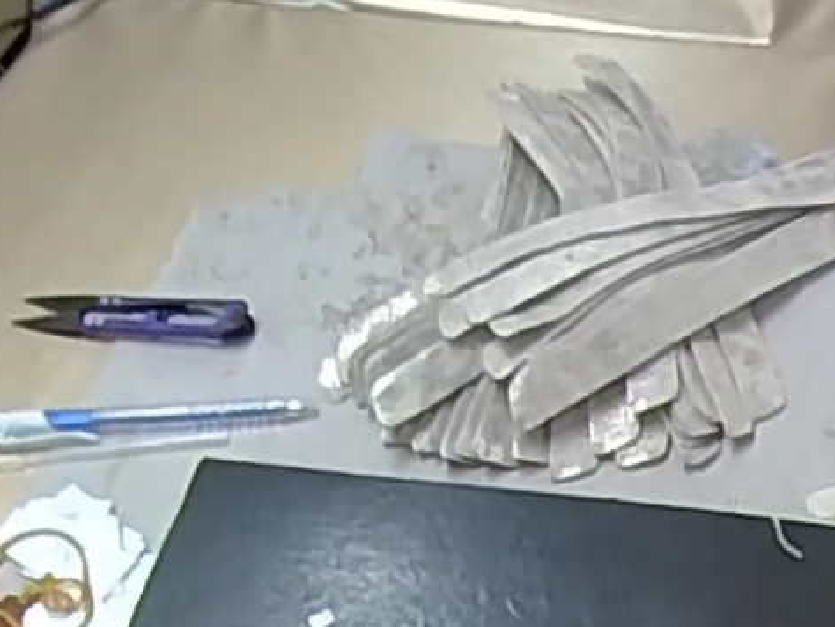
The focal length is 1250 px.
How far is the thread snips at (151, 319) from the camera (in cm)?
50.7
